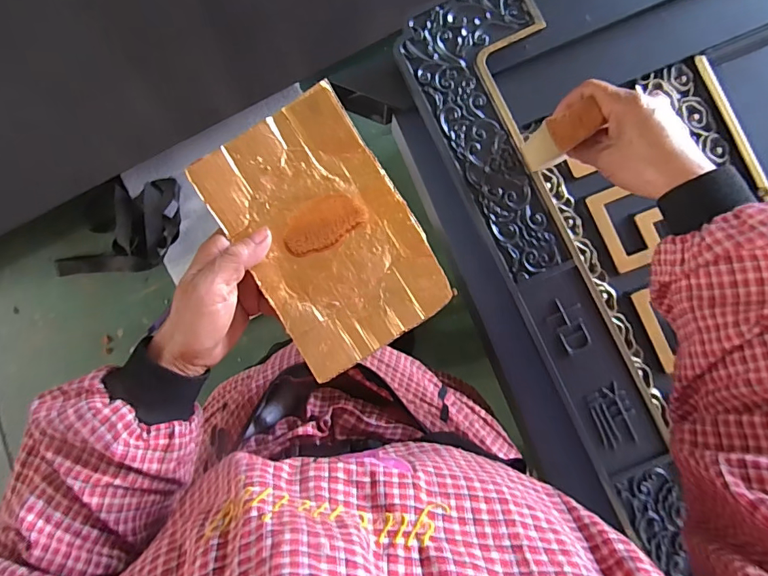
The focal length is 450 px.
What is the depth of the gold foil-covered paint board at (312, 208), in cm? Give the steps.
Endpoints: (252, 126), (392, 344)
Physical size ≈ 17.0 cm
Size in pixels = √((392 − 252)² + (344 − 126)²) = 259 px
Distance = focal length × physical size ÷ size in pixels = 450 × 17.0 ÷ 259 = 29.5 cm
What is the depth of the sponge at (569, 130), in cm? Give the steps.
Endpoints: (525, 163), (599, 105)
Physical size ≈ 8.1 cm
Size in pixels = √((599 − 525)² + (163 − 105)²) = 94 px
Distance = focal length × physical size ÷ size in pixels = 450 × 8.1 ÷ 94 = 38.8 cm
